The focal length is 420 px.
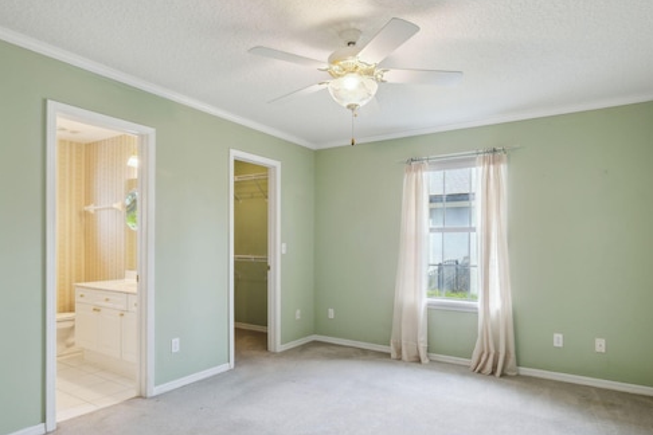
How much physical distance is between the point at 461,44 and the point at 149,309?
3.00 m

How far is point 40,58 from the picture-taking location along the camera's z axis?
2820mm

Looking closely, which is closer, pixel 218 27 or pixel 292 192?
pixel 218 27

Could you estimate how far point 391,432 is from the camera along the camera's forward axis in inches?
107

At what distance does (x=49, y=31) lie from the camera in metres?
2.62

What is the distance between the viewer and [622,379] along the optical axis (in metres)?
3.45

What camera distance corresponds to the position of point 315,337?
525 cm

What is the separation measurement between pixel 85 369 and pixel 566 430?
13.9ft

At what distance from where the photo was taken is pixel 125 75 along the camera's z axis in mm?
3256

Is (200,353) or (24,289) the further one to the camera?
(200,353)

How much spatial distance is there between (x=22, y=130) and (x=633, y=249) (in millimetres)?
4634

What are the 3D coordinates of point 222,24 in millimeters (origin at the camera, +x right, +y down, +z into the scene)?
(-587, -1091, 2467)

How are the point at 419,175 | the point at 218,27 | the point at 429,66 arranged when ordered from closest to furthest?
1. the point at 218,27
2. the point at 429,66
3. the point at 419,175

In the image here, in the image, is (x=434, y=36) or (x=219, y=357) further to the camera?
(x=219, y=357)

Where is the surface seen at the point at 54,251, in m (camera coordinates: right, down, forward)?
(-1.80, 0.23, 2.82)

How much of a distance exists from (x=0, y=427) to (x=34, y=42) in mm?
2367

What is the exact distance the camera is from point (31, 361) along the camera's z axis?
2.67 meters

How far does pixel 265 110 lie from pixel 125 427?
2.84 metres

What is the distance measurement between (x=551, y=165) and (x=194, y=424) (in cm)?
371

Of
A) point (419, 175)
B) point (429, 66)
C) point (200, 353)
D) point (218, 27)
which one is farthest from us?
point (419, 175)

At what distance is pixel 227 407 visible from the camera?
3.14 metres

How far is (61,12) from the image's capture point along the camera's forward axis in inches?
94.3

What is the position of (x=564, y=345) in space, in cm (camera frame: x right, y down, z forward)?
(219, 118, 371)
